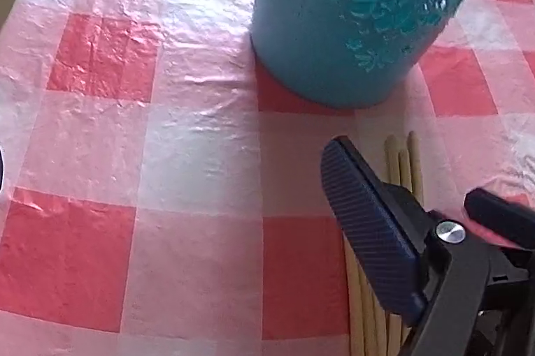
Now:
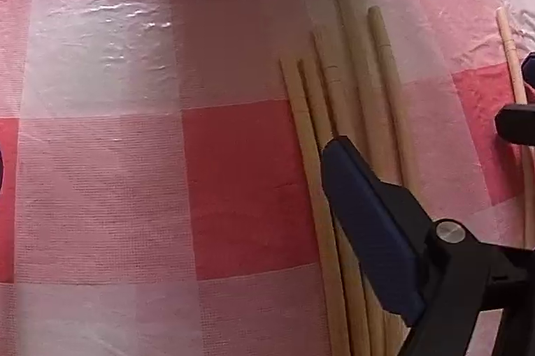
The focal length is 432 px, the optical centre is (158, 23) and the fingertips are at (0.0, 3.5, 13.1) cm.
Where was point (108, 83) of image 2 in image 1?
[208, 189]
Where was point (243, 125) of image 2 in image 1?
[306, 232]
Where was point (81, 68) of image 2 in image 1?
[187, 175]
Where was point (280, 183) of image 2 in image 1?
[329, 277]
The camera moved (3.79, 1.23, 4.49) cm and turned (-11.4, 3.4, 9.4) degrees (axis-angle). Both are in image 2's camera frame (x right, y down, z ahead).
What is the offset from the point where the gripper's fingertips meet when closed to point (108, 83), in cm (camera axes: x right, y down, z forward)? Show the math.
In image 1: (208, 189)
Lens distortion: too large to triangulate
Depth by eye ~ 14.9 cm
Right of the camera = (x - centre x) * depth / focal length = (108 - 158) * 14.9 / 432 = -1.7 cm
Down from the camera = (y - centre y) * depth / focal length = (83 - 23) * 14.9 / 432 = 2.1 cm
Offset = (right, down, depth) - fingertips = (-1.7, 2.1, 14.9) - (0.0, 3.5, 13.1) = (-1.7, -1.4, 1.8) cm
Would closing now pinch that exact spot? no
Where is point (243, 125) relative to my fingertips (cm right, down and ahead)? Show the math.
In image 1: (306, 232)
Lens distortion: too large to triangulate
Depth by eye ~ 13.9 cm
Right of the camera = (x - centre x) * depth / focal length = (243 - 158) * 13.9 / 432 = 2.7 cm
Down from the camera = (y - centre y) * depth / focal length = (125 - 23) * 13.9 / 432 = 3.3 cm
Offset = (right, down, depth) - fingertips = (2.7, 3.3, 13.9) - (0.0, 3.5, 13.1) = (2.7, -0.2, 0.8) cm
Would closing now pinch that exact spot? maybe
